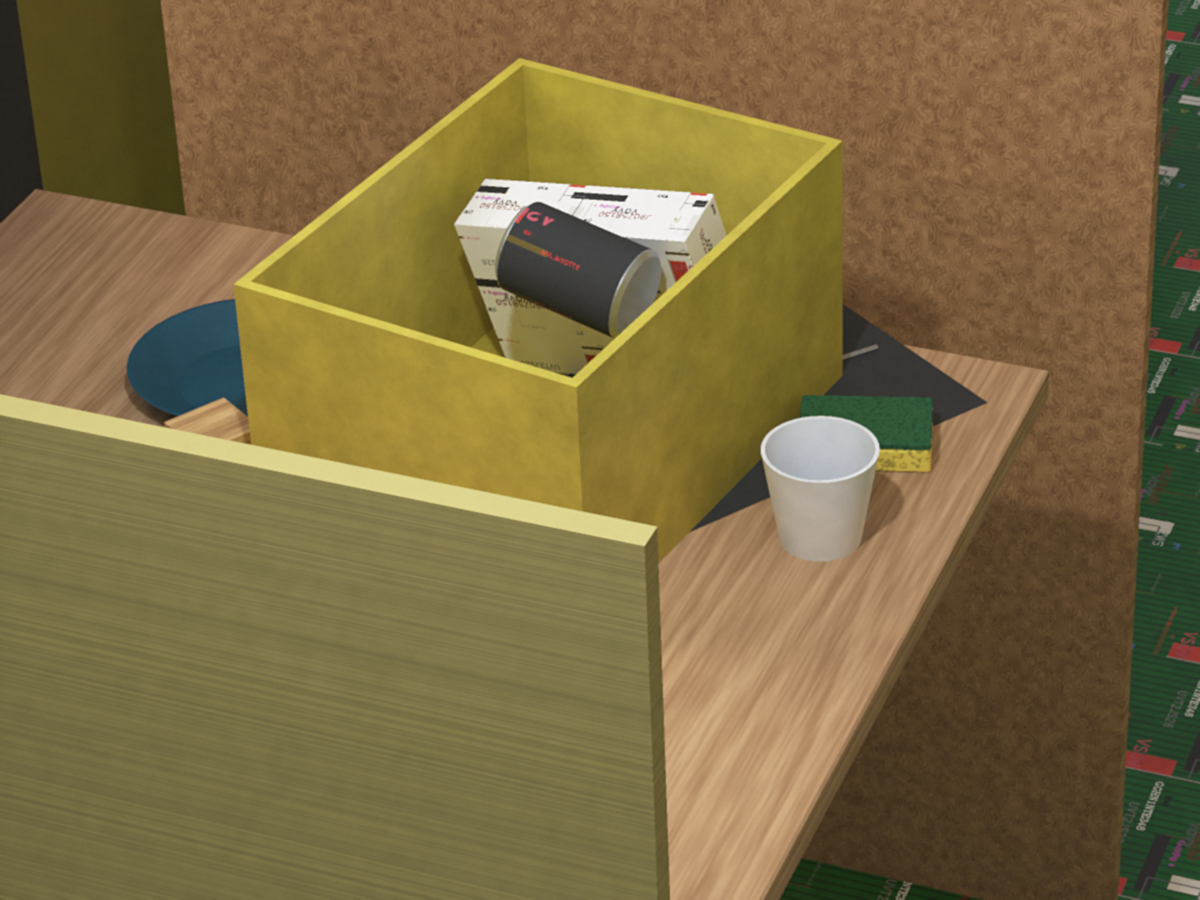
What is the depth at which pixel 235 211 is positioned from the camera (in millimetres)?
3597

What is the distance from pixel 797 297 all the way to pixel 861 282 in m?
0.503

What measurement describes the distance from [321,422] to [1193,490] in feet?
5.930

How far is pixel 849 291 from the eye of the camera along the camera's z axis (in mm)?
3370

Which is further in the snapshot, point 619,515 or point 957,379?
point 957,379

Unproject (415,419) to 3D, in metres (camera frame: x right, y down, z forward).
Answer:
(-0.136, -0.022, 2.685)

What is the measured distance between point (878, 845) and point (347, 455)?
3.824 feet

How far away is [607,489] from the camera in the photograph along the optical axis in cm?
266.6

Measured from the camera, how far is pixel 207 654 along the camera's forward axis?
222.7 cm

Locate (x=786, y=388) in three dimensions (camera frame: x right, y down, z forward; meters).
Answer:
(0.148, -0.049, 2.893)

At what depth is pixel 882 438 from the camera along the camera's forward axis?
2.856 metres

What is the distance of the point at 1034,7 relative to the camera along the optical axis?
10.287 ft

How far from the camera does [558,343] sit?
9.649ft

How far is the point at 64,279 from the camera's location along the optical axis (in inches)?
124.23

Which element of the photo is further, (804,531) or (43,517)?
(804,531)

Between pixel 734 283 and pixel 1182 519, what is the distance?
1.615 metres

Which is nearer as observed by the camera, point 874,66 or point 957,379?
point 957,379

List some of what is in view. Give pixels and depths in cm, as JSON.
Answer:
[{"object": "cup", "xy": [820, 484], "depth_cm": 271.4}]
